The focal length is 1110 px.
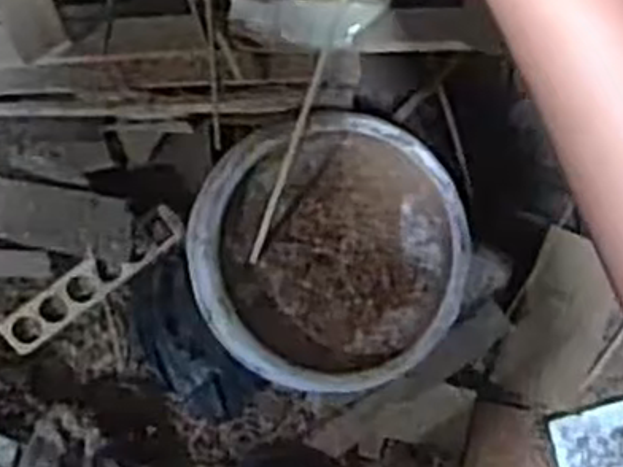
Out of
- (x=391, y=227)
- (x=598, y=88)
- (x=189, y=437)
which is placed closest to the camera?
(x=598, y=88)

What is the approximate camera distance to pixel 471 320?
152.3cm

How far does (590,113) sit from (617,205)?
0.04m

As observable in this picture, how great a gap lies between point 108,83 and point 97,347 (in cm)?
49.0

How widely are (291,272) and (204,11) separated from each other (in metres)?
0.29

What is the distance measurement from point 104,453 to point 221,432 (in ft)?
0.51

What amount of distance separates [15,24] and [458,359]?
759 mm

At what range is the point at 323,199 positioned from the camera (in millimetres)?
1212

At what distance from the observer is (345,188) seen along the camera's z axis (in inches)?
48.01

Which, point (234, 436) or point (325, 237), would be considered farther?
point (234, 436)

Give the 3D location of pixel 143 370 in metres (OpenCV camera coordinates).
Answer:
(-0.225, 0.185, 1.508)

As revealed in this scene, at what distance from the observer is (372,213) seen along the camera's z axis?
1.23m

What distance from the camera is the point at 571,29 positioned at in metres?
0.44

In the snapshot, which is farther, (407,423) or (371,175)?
(407,423)

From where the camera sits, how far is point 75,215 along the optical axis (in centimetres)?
151.0

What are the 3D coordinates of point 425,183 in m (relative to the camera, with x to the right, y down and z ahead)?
(0.127, -0.056, 1.233)

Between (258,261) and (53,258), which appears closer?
(258,261)

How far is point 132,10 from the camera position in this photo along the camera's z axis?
1.14 metres

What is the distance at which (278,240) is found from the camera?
120.3cm

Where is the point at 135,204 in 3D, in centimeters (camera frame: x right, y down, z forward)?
(-23.5, -3.9, 150.9)

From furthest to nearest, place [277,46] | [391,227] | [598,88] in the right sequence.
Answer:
[391,227]
[277,46]
[598,88]

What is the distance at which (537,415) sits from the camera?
5.016 feet

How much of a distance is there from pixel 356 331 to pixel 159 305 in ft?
1.28
